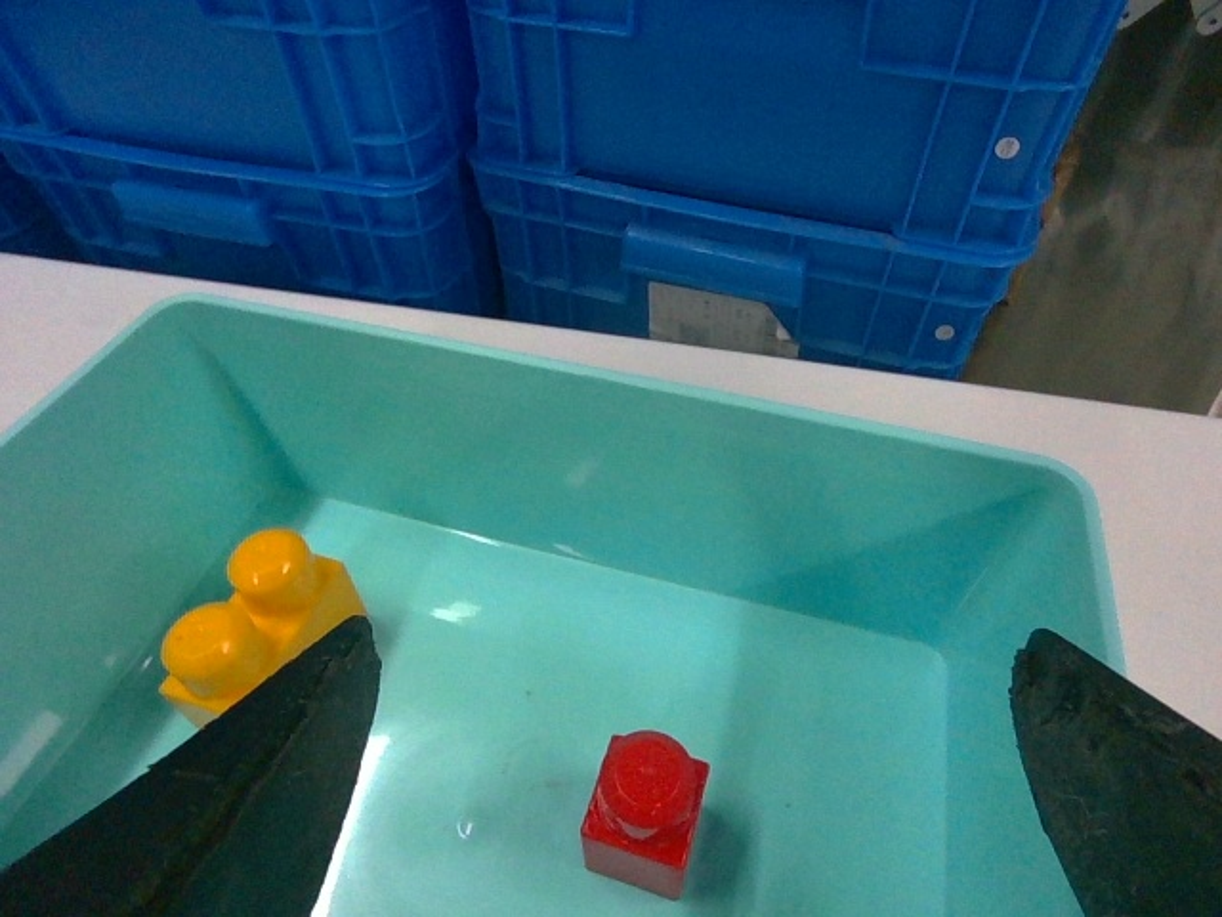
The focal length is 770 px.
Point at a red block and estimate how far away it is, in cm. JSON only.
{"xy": [648, 816], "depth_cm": 20.1}
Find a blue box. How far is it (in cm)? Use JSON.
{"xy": [554, 249], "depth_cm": 47.2}
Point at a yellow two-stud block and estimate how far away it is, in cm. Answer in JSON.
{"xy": [251, 619], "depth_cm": 24.8}
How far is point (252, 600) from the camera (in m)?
0.249
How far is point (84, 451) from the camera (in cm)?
25.4
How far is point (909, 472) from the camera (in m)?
0.237
